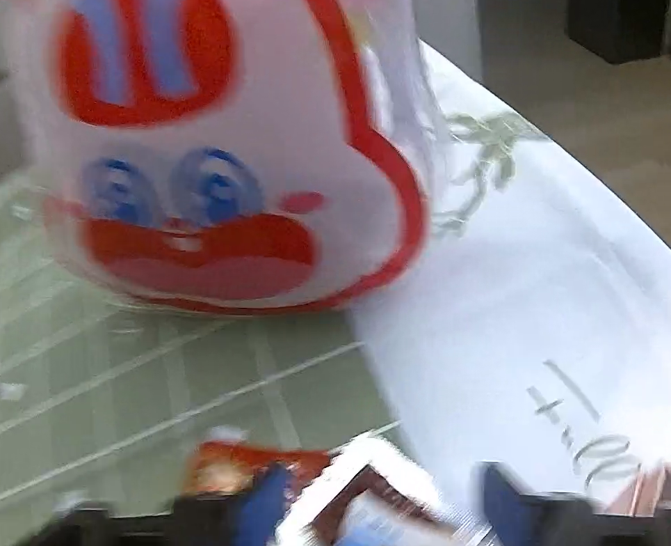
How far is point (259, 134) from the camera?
0.605 feet

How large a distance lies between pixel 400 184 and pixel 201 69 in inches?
3.43

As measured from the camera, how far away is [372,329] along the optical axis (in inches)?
9.87

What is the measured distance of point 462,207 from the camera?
0.944ft

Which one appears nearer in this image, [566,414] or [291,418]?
[566,414]

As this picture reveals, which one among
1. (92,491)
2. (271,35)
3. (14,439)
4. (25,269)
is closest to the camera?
(271,35)

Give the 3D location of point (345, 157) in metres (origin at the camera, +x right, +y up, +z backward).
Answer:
(0.003, 0.043, -0.190)

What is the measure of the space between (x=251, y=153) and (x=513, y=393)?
0.147 meters

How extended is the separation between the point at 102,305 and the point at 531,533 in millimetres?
294

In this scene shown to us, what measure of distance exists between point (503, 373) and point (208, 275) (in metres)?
0.142

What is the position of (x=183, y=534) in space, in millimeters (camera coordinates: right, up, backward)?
(-26, -42, -75)

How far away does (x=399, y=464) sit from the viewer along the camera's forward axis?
0.666 feet

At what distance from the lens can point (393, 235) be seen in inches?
8.32

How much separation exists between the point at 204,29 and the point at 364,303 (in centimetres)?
15.4

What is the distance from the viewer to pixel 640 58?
1753mm

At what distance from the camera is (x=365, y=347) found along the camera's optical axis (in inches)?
9.66

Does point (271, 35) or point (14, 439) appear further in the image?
point (14, 439)

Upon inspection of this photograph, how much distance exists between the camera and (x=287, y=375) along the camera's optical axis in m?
0.246

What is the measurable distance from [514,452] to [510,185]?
0.158 meters

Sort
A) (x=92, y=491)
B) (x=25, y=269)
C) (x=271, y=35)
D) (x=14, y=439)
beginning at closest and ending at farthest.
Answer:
(x=271, y=35) → (x=92, y=491) → (x=14, y=439) → (x=25, y=269)

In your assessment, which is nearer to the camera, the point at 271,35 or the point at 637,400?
the point at 271,35

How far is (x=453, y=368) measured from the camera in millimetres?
227

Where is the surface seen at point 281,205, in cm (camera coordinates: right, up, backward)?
(-2.1, 2.7, -20.2)
